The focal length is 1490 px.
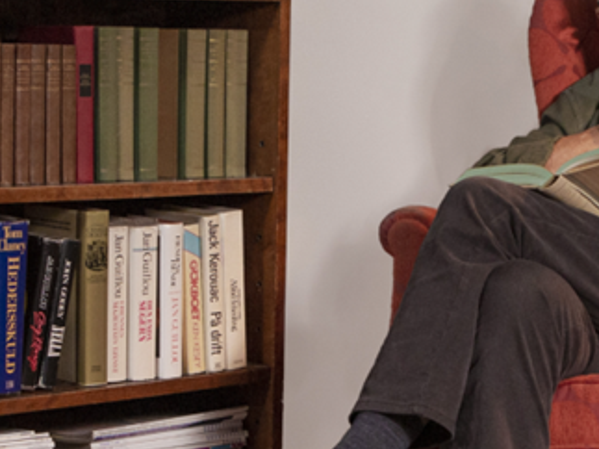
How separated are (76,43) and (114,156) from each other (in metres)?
0.17

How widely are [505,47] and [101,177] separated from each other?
1.21 metres

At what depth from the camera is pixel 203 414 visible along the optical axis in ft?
7.49

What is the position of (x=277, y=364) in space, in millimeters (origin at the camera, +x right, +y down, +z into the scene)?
(-31, 211, 2285)

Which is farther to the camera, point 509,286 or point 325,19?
point 325,19

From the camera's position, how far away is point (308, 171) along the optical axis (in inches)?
109

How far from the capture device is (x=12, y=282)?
211 centimetres

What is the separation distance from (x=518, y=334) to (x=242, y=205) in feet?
2.21

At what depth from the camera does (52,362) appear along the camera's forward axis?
2.16 metres

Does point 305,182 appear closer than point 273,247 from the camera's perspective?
No

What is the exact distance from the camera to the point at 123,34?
2156 millimetres

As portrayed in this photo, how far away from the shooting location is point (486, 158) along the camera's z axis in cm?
239

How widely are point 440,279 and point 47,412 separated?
81 cm

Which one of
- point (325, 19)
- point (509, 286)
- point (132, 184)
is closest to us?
point (509, 286)

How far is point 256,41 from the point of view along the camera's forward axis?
2.28 m

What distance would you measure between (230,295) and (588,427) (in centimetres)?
65

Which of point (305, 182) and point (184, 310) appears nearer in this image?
point (184, 310)

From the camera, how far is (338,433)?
9.54 feet

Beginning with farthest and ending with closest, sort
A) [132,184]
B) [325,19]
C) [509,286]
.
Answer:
[325,19] → [132,184] → [509,286]

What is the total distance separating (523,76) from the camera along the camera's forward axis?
317cm

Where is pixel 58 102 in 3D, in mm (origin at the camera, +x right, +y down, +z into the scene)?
(-327, -168, 2120)

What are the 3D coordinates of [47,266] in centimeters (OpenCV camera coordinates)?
(-34, 6, 213)

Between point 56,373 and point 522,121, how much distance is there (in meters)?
1.36
